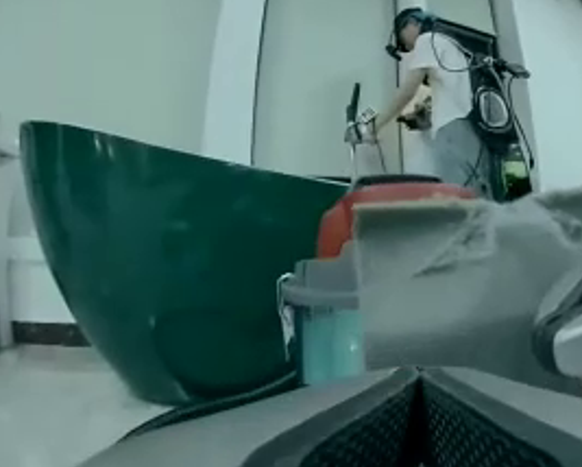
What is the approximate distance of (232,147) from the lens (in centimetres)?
144.9

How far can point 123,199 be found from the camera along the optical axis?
69.5 centimetres

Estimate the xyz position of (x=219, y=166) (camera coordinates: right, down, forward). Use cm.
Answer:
(-16.0, -14.2, 74.4)

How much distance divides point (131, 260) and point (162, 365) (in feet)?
0.82

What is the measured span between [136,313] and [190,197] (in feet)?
0.91

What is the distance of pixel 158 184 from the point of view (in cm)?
70.9

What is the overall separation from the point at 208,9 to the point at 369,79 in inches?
38.34

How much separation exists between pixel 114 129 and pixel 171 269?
1.15 metres

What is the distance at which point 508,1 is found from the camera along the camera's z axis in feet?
5.52

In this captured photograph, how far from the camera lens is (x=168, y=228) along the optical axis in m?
0.73

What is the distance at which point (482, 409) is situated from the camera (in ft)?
0.23

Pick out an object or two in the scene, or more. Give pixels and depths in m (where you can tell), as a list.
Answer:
- dark green tub [142, 262]: 0.722 m
- bag [450, 271]

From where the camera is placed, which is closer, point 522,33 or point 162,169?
point 162,169

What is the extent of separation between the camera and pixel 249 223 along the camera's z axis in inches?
30.72

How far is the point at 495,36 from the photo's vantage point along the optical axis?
184.3 centimetres

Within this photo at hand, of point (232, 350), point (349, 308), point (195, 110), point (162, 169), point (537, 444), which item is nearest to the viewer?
point (537, 444)

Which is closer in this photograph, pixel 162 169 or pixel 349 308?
pixel 349 308

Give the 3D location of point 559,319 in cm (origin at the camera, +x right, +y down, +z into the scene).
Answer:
(11.1, 4.1, 10.8)
